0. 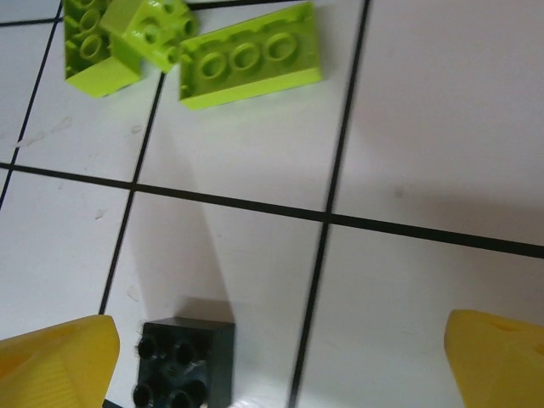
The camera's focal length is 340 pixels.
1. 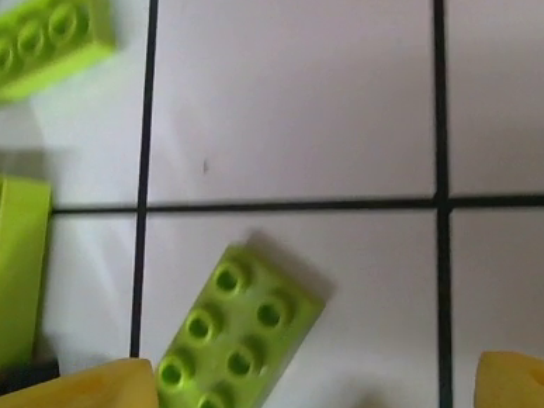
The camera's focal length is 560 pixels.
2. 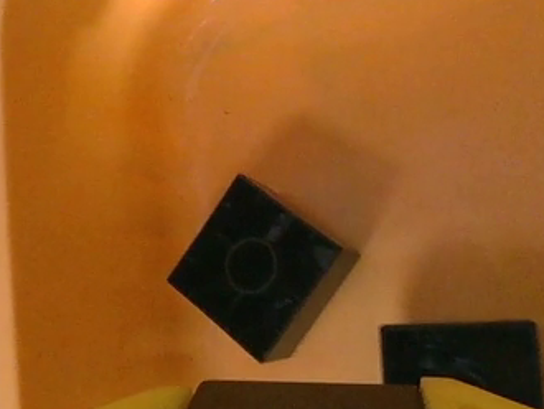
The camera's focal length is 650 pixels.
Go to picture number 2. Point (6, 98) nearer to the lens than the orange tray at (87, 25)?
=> Yes.
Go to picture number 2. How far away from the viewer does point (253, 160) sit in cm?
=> 18.0
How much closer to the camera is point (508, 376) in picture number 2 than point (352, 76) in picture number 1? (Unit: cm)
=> 3.1
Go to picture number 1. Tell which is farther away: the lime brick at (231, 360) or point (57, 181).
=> point (57, 181)
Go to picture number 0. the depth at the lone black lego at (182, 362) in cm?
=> 11.7
